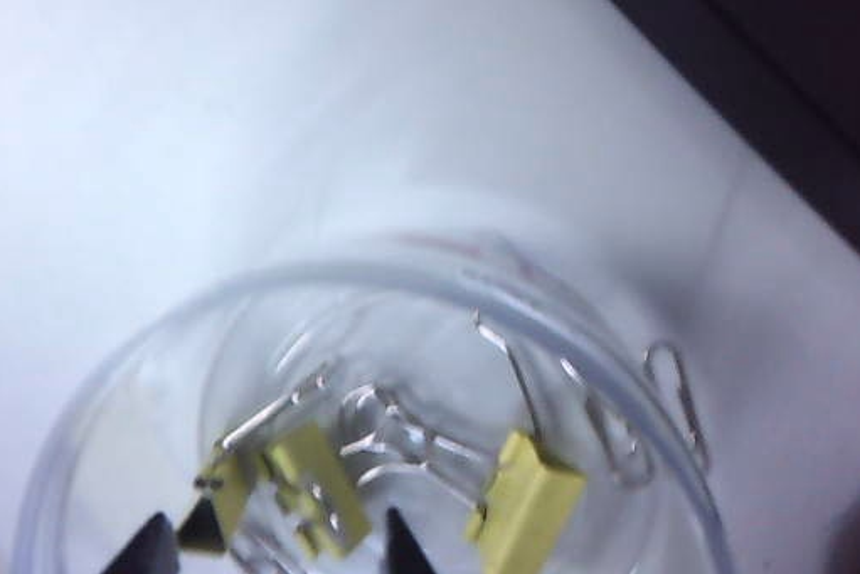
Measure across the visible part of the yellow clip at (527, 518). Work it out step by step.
Actual span ≈ 1.6 cm
Edge pixels: (485, 497), (559, 534)
Span in pixels = √((559 − 485)² + (534 − 497)²) = 83 px
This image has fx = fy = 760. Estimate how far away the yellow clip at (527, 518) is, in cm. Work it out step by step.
Distance = focal length × actual span ÷ span in pixels = 760 × 1.6 ÷ 83 = 14.7 cm
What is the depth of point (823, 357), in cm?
14.5
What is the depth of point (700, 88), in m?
0.140
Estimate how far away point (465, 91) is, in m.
0.156
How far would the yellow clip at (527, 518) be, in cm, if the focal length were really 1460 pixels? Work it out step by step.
Distance = focal length × actual span ÷ span in pixels = 1460 × 1.6 ÷ 83 = 28.1 cm
